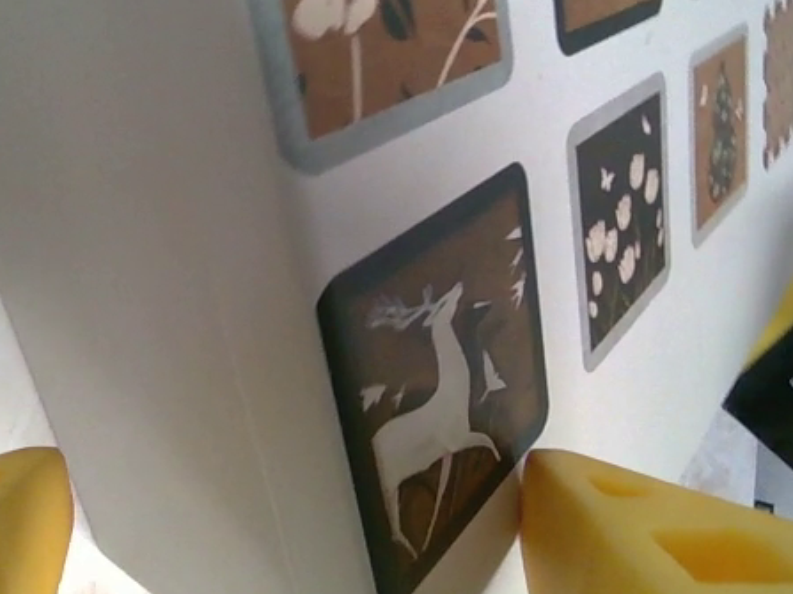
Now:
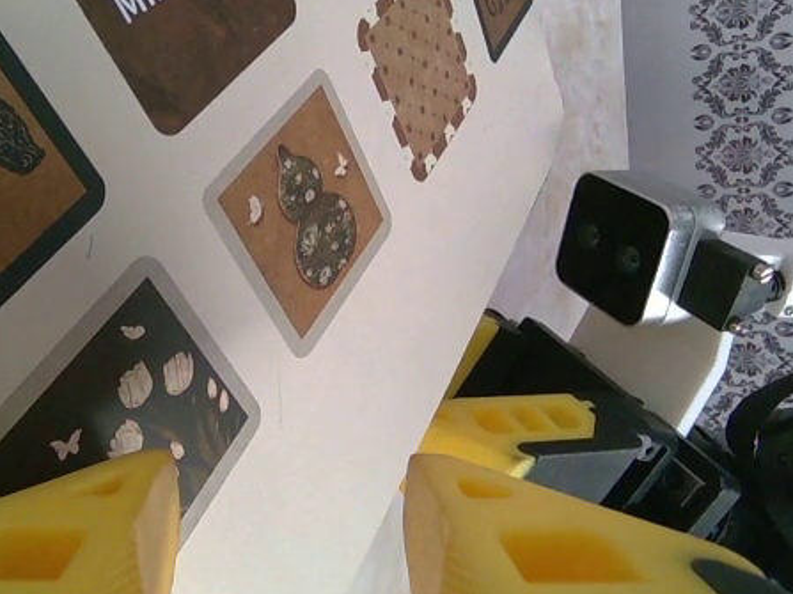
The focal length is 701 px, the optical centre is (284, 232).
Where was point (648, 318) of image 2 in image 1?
out of view
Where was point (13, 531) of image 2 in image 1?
on the gripper
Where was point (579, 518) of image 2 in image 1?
on the gripper
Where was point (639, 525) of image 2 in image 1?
on the gripper
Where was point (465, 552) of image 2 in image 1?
on the gripper
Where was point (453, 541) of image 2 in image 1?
on the gripper
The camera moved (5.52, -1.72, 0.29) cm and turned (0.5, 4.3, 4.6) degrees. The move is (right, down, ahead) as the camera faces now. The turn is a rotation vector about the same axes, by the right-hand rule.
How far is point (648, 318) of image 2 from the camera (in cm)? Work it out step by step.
Same point in image 1: out of view, so can't triangulate
Depth ≈ 20.9 cm
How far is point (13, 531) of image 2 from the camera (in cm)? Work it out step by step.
Same point in image 1: it moves with the camera, so can't triangulate
Depth ≈ 7.1 cm
